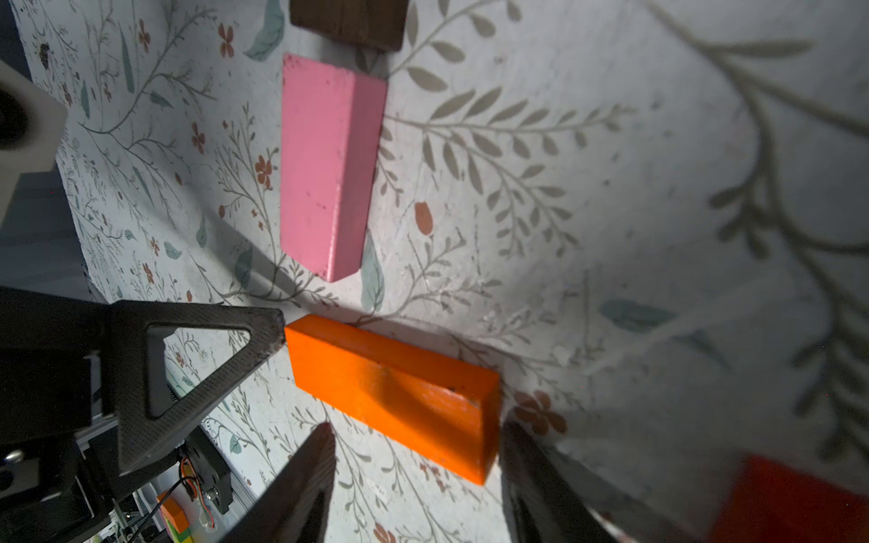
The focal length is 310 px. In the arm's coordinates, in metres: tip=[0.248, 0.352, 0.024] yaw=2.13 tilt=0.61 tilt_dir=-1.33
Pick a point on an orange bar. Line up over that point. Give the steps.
Orange bar: at (423, 397)
Where the gripper would land: (422, 439)
Offset right in the picture ≈ 0.000 m
Offset up in the picture ≈ 0.015 m
Picture right, in the arm's axes = (cos(yaw), sin(yaw)) = (cos(2.13), sin(2.13)) = (-0.531, 0.848)
Picture up, in the arm's axes = (-sin(yaw), cos(yaw)) = (-0.848, -0.531)
Move = offset right × picture right + offset up × picture up = 0.000 × (-0.531, 0.848) + 0.015 × (-0.848, -0.531) = (-0.013, -0.008) m
Target = tip + move = (0.248, 0.352) + (-0.013, -0.008) = (0.235, 0.344) m
Length of the move = √((-0.013)² + (-0.008)²) = 0.015 m
Lined up before moving (within 0.02 m)? 0.015 < 0.02, so yes
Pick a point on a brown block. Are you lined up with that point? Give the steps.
Brown block: at (357, 21)
Where the gripper would land: (422, 439)
Offset right in the picture ≈ -0.018 m
Offset up in the picture ≈ 0.107 m
Picture right, in the arm's axes = (cos(yaw), sin(yaw)) = (cos(2.13), sin(2.13)) = (-0.531, 0.848)
Picture up, in the arm's axes = (-sin(yaw), cos(yaw)) = (-0.848, -0.531)
Move = offset right × picture right + offset up × picture up = -0.018 × (-0.531, 0.848) + 0.107 × (-0.848, -0.531) = (-0.081, -0.072) m
Target = tip + move = (0.248, 0.352) + (-0.081, -0.072) = (0.167, 0.280) m
Length of the move = √((-0.081)² + (-0.072)²) = 0.108 m
Lined up (within 0.02 m)? 0.108 ≥ 0.02, so no
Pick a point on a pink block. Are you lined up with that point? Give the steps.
Pink block: at (333, 100)
Where the gripper would land: (422, 439)
Offset right in the picture ≈ -0.028 m
Offset up in the picture ≈ 0.092 m
Picture right, in the arm's axes = (cos(yaw), sin(yaw)) = (cos(2.13), sin(2.13)) = (-0.531, 0.848)
Picture up, in the arm's axes = (-sin(yaw), cos(yaw)) = (-0.848, -0.531)
Move = offset right × picture right + offset up × picture up = -0.028 × (-0.531, 0.848) + 0.092 × (-0.848, -0.531) = (-0.063, -0.073) m
Target = tip + move = (0.248, 0.352) + (-0.063, -0.073) = (0.185, 0.279) m
Length of the move = √((-0.063)² + (-0.073)²) = 0.096 m
Lined up (within 0.02 m)? 0.096 ≥ 0.02, so no
